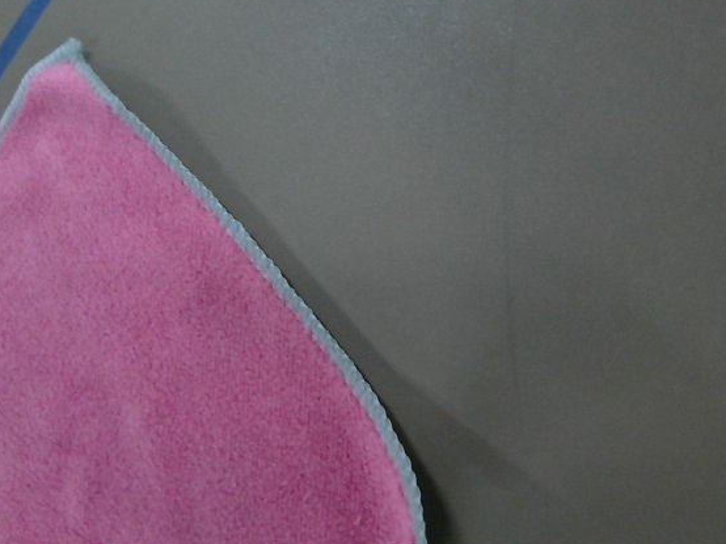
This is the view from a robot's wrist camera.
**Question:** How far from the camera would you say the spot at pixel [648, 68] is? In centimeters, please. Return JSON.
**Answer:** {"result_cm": 17.0}

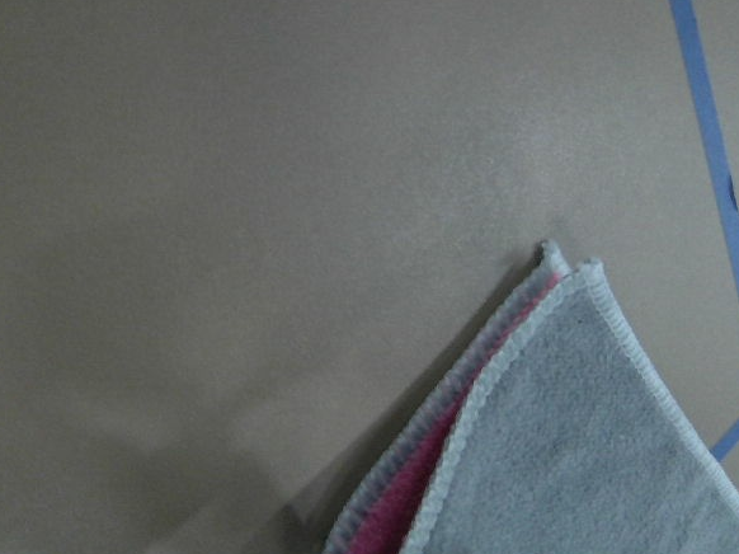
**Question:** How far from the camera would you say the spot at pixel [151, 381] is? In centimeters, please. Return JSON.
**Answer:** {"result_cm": 13.5}

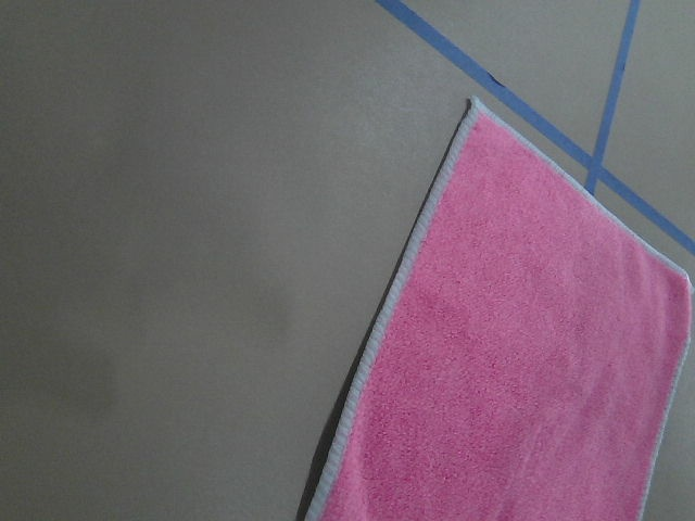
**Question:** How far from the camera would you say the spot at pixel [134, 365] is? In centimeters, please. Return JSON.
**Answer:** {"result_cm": 20.2}

